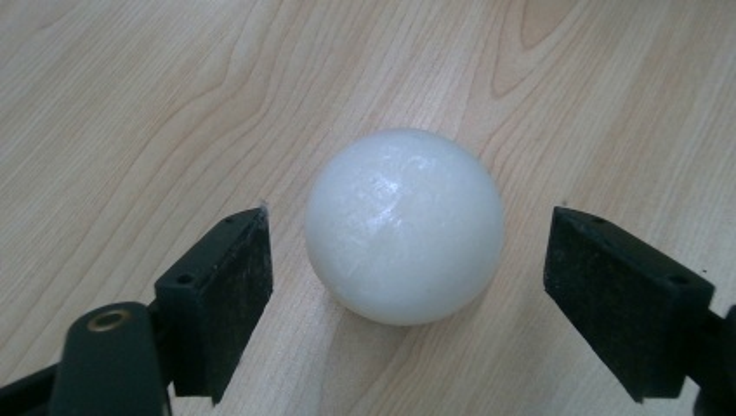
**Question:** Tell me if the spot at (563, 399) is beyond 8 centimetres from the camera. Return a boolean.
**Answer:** true

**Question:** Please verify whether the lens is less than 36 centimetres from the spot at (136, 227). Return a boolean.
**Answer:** true

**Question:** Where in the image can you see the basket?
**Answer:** no basket in view

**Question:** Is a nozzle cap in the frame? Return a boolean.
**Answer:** false

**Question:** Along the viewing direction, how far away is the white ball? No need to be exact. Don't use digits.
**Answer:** eleven centimetres

